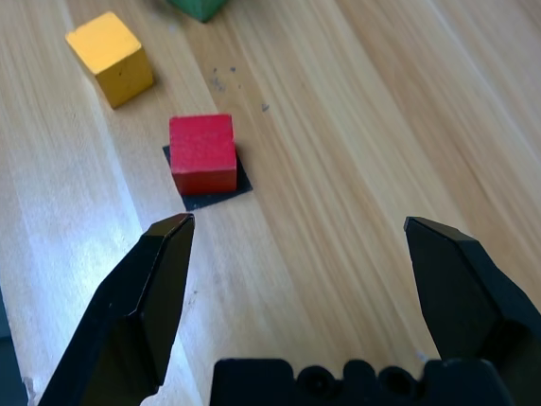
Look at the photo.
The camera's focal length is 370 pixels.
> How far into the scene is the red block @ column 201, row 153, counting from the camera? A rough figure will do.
23 centimeters from the camera.
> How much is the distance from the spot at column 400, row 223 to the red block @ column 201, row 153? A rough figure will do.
Just about 15 centimeters.
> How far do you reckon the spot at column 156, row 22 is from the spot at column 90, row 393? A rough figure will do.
roughly 31 centimeters
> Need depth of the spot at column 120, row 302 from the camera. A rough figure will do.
Approximately 8 centimeters.
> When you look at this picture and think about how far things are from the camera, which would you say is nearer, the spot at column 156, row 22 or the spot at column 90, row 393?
Going with the spot at column 90, row 393.
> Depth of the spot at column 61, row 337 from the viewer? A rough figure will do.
The camera is 22 centimeters from the spot at column 61, row 337.
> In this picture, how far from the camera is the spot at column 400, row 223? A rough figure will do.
Approximately 27 centimeters.
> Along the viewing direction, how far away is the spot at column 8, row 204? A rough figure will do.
The camera is 25 centimeters from the spot at column 8, row 204.
